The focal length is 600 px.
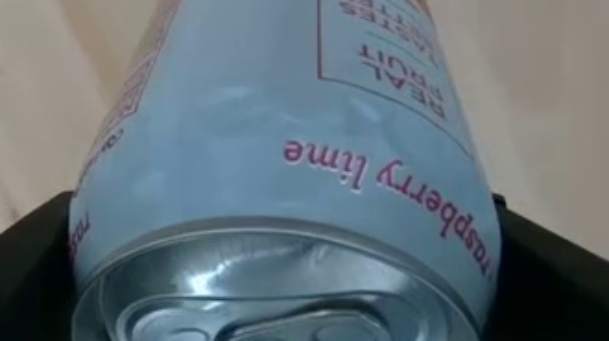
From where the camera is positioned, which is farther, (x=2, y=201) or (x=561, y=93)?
(x=2, y=201)

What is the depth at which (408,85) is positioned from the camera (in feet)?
0.280

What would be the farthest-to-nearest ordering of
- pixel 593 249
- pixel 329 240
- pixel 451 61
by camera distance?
pixel 593 249
pixel 451 61
pixel 329 240

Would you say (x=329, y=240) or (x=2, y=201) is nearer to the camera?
(x=329, y=240)

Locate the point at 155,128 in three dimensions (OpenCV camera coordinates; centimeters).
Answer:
(-2.0, -0.6, 7.8)

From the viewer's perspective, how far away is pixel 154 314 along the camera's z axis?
8.0 cm

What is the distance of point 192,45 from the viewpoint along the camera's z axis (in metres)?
0.087

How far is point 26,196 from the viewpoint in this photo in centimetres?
28.5

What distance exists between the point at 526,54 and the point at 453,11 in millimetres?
29

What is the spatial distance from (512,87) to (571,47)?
2.3 cm

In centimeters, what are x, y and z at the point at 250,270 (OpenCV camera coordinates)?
(-0.7, 1.2, 7.5)

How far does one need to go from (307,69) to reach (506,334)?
4.9 centimetres

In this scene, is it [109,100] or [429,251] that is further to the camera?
[109,100]

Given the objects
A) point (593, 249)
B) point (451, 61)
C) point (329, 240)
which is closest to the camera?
point (329, 240)

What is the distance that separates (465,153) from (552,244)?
19 mm

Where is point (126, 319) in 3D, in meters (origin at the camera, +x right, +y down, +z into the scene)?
(-0.024, 0.020, 0.081)

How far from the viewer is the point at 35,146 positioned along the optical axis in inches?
10.89

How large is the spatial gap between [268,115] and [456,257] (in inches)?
1.12

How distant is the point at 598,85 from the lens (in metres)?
0.219

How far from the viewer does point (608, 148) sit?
0.227 metres

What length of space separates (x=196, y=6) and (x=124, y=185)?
3.5cm

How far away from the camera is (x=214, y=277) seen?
0.076 meters

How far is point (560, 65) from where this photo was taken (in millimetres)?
217
